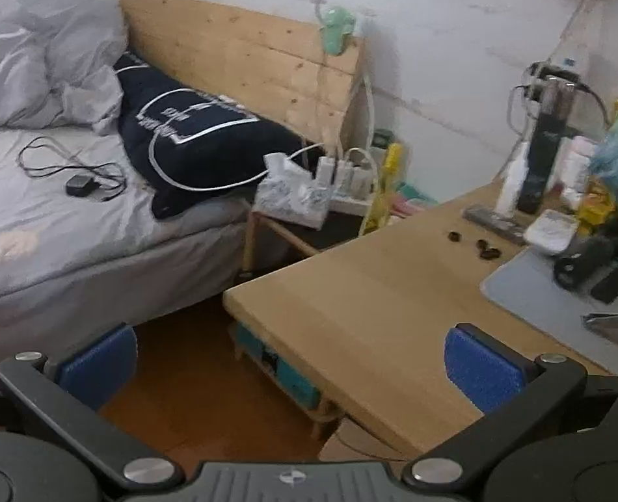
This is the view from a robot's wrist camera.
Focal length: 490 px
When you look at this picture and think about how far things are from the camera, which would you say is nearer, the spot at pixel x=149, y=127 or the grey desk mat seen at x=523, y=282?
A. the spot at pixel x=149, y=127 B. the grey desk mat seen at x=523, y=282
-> B.
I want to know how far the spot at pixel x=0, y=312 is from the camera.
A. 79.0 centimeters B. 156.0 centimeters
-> A.
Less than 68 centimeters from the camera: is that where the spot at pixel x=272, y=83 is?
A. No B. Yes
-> A.
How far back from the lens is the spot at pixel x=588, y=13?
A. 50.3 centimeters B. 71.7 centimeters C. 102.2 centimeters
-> B.
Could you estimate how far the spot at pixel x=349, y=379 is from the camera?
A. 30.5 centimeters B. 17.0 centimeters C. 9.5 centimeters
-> A.
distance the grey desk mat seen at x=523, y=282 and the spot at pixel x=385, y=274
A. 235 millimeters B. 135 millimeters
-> B.
